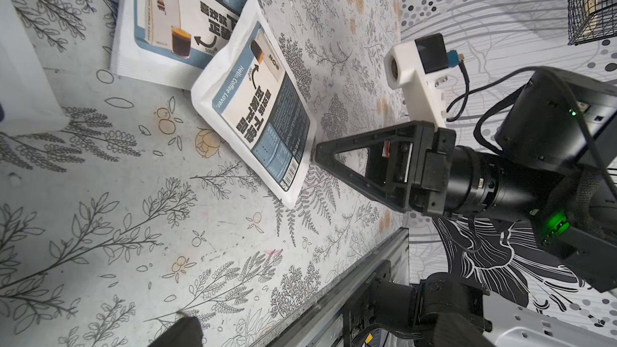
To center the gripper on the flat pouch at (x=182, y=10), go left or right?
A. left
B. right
A
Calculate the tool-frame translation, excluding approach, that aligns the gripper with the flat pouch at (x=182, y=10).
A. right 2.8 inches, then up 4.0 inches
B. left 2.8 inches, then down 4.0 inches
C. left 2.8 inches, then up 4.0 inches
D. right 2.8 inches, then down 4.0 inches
C
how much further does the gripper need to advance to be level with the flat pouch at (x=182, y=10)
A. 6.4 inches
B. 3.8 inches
B
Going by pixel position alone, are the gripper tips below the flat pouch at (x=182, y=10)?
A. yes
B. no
A
